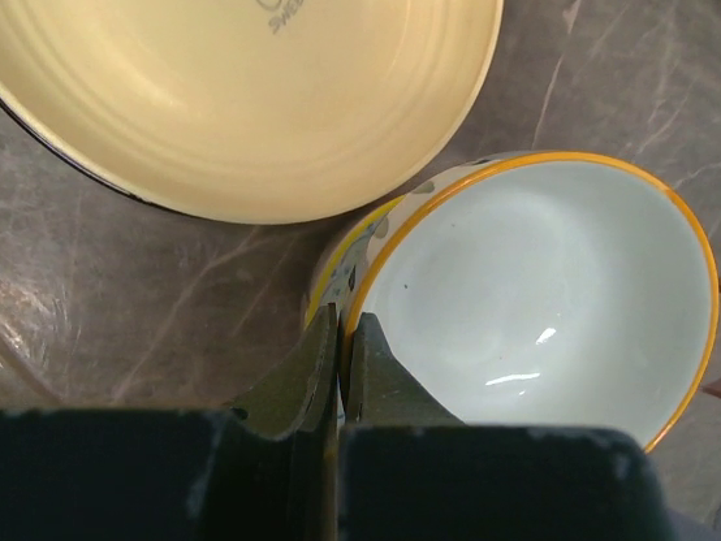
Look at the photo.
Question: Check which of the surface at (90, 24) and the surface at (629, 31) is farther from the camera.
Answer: The surface at (629, 31)

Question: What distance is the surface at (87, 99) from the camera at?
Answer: 6.6 in

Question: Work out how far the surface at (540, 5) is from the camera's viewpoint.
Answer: 11.3 in

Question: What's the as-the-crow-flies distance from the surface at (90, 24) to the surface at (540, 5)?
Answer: 9.4 in

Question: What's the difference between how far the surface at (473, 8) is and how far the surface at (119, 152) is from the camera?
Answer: 1.8 in

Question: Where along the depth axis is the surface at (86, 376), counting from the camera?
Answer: 9.1 in

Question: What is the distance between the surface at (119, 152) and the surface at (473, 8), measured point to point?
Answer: 6.0 in

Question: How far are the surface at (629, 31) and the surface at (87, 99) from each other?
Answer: 12.5 in

